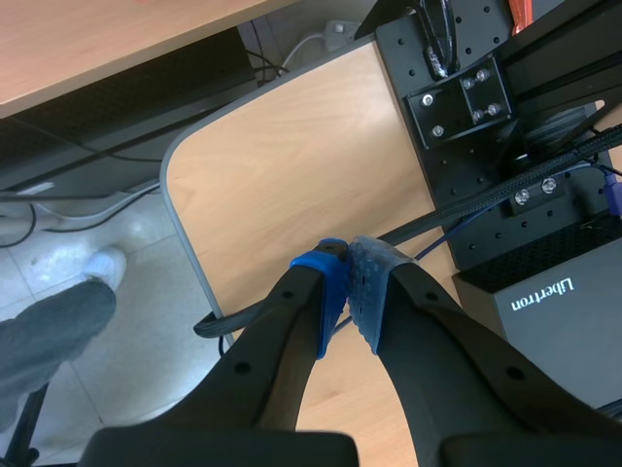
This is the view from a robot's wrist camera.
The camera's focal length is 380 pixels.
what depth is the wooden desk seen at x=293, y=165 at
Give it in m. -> 0.365 meters from the camera.
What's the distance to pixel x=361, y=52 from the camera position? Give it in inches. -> 14.1 inches or so.
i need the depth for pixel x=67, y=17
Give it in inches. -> About 13.4 inches from the camera.
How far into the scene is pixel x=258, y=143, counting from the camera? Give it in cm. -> Its depth is about 35.9 centimeters.
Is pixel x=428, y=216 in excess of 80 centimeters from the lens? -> no
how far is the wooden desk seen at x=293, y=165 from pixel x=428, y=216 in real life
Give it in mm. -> I get 134 millimeters.
